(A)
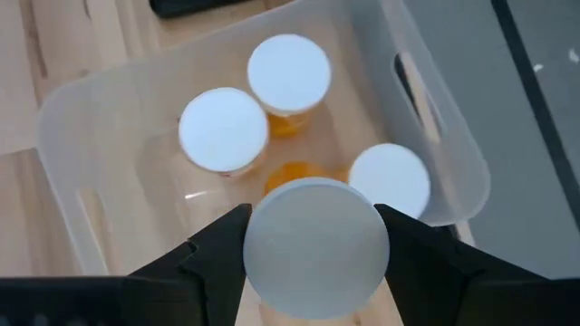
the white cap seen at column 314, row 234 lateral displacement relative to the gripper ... 0.003 m left.
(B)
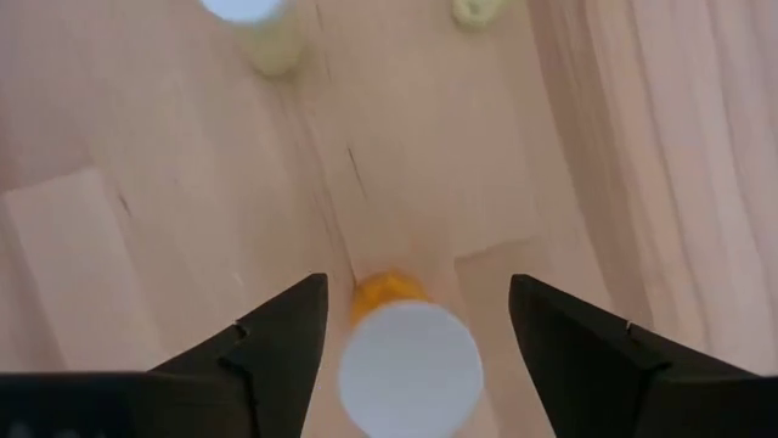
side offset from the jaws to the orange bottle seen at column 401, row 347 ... 0.007 m left.
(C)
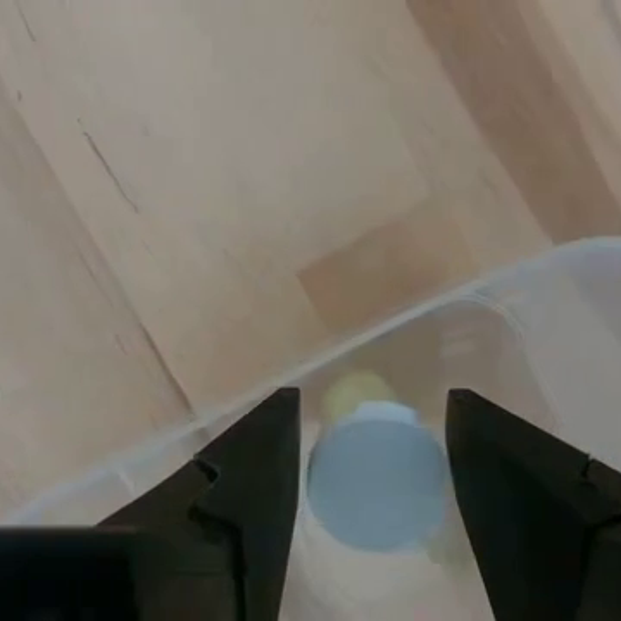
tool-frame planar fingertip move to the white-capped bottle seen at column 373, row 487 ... 0.003 m left; 0.006 m down.
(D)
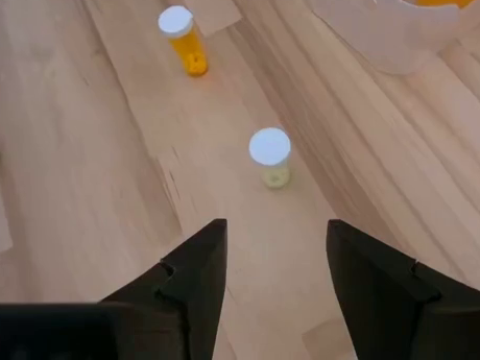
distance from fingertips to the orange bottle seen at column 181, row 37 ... 0.207 m.
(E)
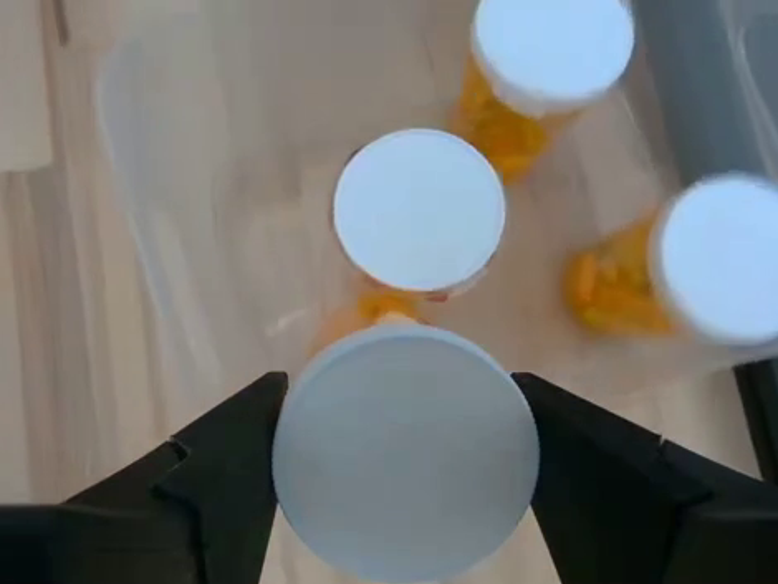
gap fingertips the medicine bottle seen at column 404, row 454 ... 0.024 m.
